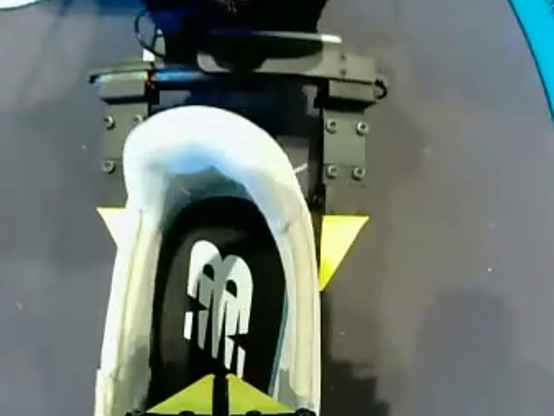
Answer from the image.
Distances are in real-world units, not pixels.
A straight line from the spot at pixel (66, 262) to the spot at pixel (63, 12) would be 0.22 m long.
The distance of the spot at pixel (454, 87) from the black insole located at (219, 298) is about 0.21 m.
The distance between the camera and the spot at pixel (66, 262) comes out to 0.19 m.
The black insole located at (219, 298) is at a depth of 0.15 m.
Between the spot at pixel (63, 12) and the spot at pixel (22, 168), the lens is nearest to the spot at pixel (22, 168).
